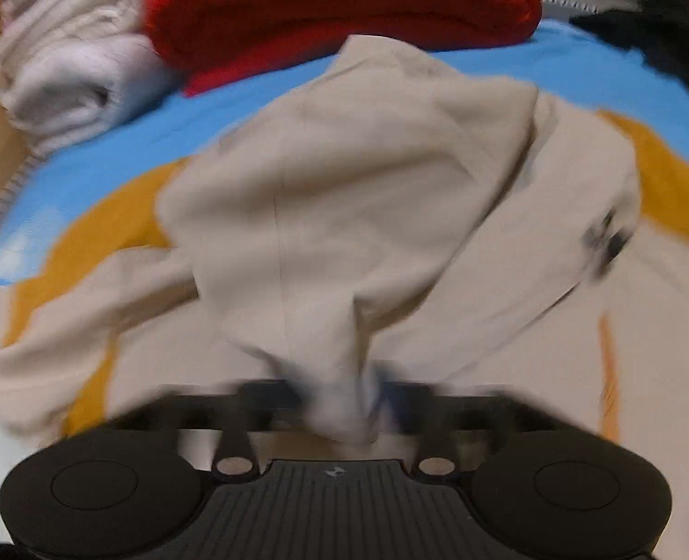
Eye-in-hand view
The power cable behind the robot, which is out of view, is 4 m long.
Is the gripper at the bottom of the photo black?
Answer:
Yes, it's black.
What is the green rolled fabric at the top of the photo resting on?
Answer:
The rolled fabric at the top is red, not green, and it rests on a blue surface.
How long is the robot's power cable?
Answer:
4 m
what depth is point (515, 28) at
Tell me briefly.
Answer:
Roughly 14.0 inches from the viewpoint.
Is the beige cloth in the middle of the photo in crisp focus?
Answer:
No, it's somewhat blurry.
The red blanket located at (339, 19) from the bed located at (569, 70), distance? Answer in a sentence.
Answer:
The distance is about 12.9 inches.
